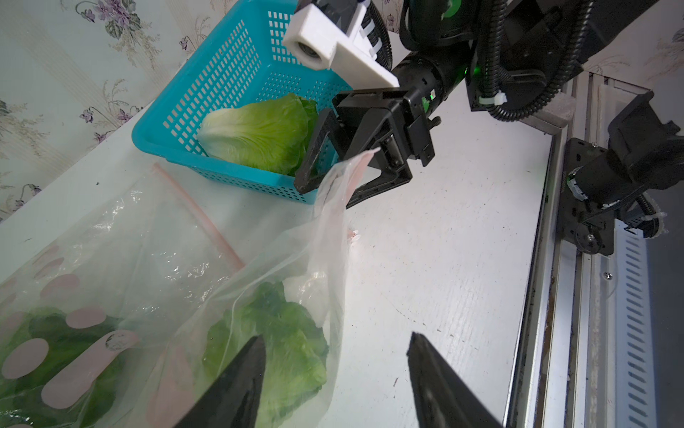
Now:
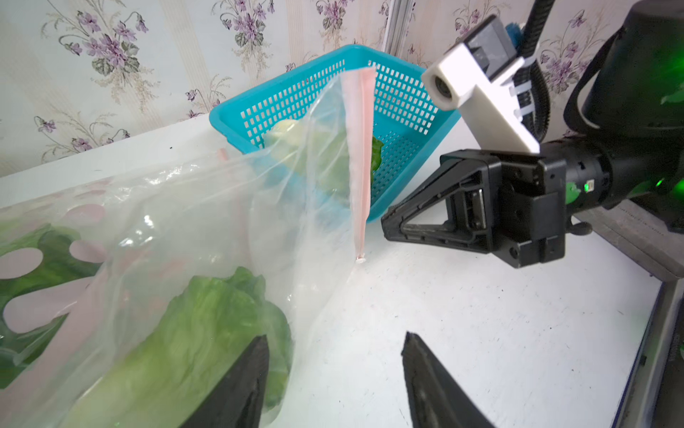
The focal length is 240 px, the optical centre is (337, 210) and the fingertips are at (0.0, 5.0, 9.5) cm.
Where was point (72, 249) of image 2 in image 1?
[70, 323]
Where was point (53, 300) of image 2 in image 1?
[83, 369]
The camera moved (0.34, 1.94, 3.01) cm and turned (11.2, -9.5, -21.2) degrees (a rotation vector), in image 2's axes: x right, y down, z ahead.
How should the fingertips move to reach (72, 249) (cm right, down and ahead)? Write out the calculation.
Match in image 1: (70, 323)
Lens distortion: small, but non-square pixels can throw off triangulation
Depth by eye ≈ 21.4 cm
Right of the camera ≈ -23.8 cm
Down from the camera ≈ 3.3 cm
Offset = (right, down, depth) − fingertips = (-23.8, 3.3, 21.4) − (0.0, 5.0, 9.5) = (-23.8, -1.7, 11.9) cm
Between the fingers? no
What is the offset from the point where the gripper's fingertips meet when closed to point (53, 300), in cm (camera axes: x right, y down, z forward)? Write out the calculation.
Match in image 1: (83, 369)
Lens distortion: small, but non-square pixels can throw off triangulation
Depth by eye ≈ 17.6 cm
Right of the camera ≈ -20.9 cm
Down from the camera ≈ 6.2 cm
Offset = (right, down, depth) − fingertips = (-20.9, 6.2, 17.6) − (0.0, 5.0, 9.5) = (-20.9, 1.2, 8.1) cm
Between the fingers? no
